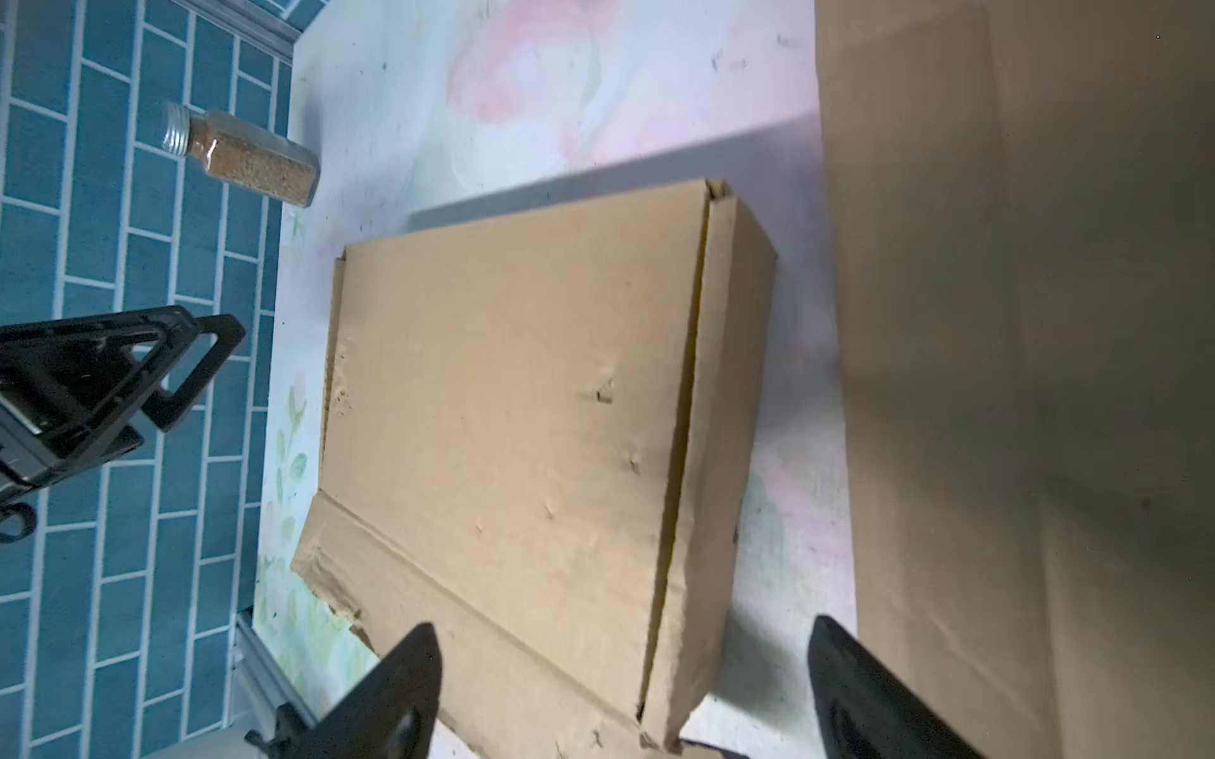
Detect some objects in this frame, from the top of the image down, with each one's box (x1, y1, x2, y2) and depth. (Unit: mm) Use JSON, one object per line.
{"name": "brown cardboard box", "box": [817, 0, 1215, 759], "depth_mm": 126}
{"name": "glass spice jar", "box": [163, 102, 319, 207], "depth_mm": 418}
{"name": "brown cardboard box", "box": [293, 181, 775, 759], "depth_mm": 168}

